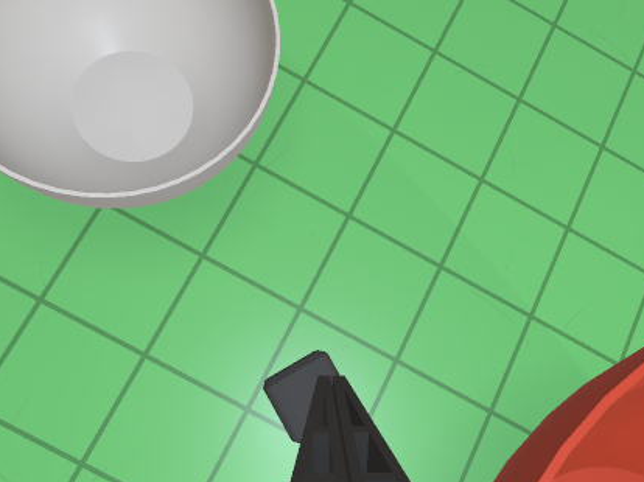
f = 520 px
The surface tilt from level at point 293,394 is 0°.
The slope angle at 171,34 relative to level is 36°.
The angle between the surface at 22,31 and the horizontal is 51°.
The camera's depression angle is 73°.
